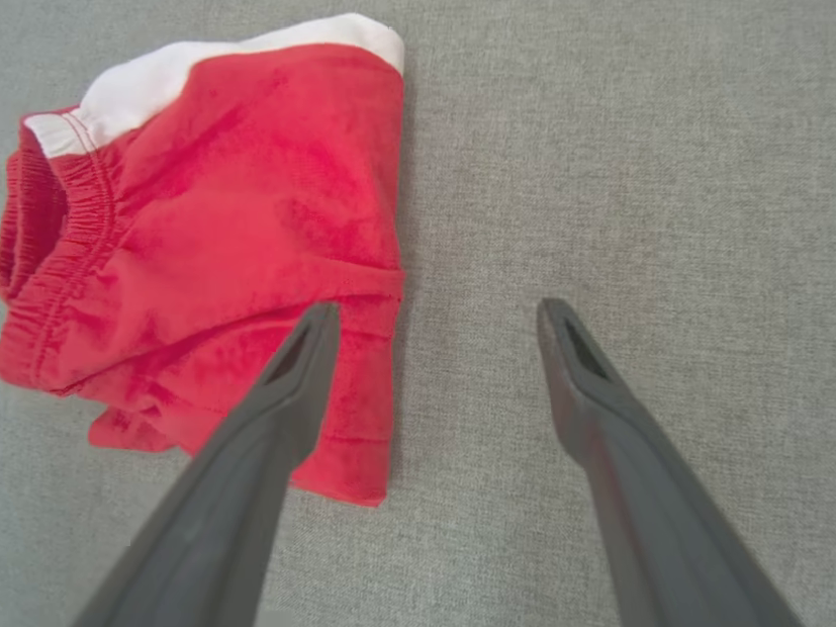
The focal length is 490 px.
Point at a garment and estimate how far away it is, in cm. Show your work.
Location: (199, 208)
Opposite edges: (183, 448), (215, 43)
Span in pixels = √((215 - 183)² + (448 - 43)²) = 406 px
Physical span ≈ 14.6 cm
Depth = focal length · physical span / span in pixels = 490 · 14.6 / 406 = 17.6 cm
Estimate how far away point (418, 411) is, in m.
0.184
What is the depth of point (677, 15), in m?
0.186
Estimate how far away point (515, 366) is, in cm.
17.8
